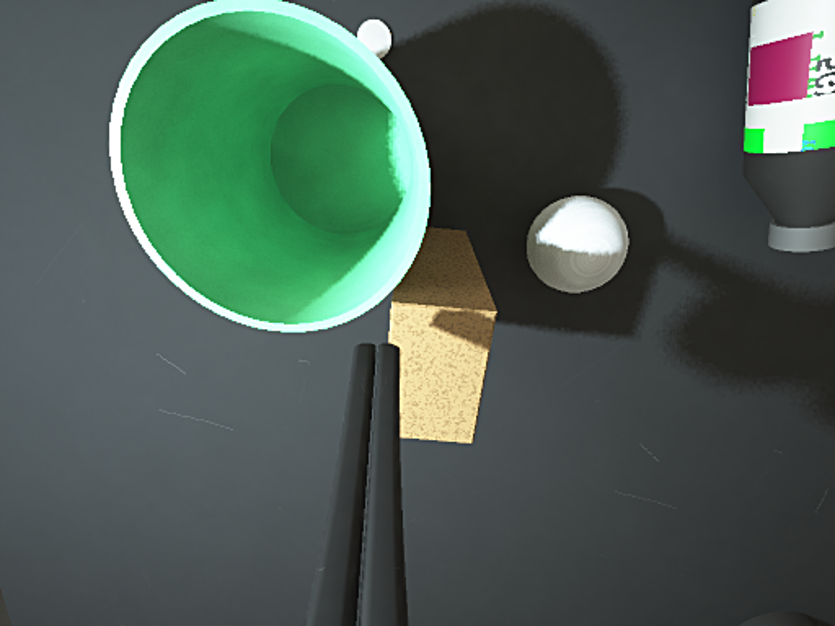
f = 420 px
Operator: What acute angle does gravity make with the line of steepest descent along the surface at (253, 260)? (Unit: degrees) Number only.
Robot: 3
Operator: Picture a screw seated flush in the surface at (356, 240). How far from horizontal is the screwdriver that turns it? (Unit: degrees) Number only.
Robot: 5
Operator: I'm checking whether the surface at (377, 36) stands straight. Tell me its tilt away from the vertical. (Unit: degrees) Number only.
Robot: 90
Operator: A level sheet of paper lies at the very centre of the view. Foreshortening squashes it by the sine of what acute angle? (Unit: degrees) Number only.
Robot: 66
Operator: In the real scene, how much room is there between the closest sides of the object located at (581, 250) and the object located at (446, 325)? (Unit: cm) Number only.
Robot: 3.3
